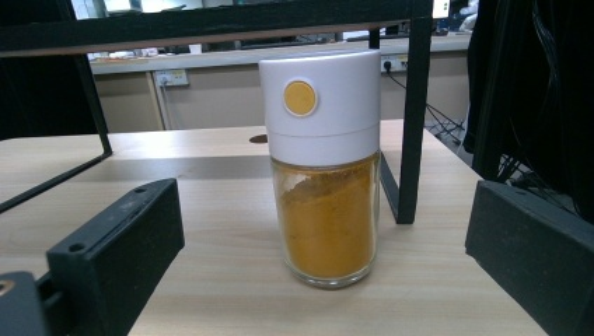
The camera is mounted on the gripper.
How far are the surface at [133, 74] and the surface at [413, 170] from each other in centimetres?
159.8 cm
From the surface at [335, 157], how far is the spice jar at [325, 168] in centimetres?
0.7 cm
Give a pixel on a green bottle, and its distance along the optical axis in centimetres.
No green bottle visible
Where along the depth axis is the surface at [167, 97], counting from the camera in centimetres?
153.2 cm
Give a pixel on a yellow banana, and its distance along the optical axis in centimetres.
Yellow banana not visible
